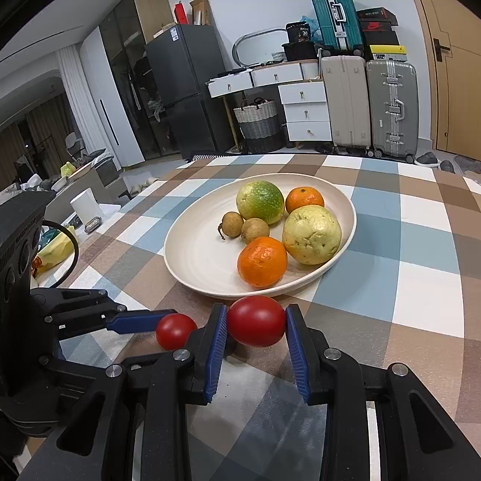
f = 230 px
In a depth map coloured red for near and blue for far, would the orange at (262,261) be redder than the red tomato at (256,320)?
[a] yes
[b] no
[b] no
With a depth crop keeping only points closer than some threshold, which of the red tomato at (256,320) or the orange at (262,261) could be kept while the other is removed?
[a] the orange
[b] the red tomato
[b] the red tomato
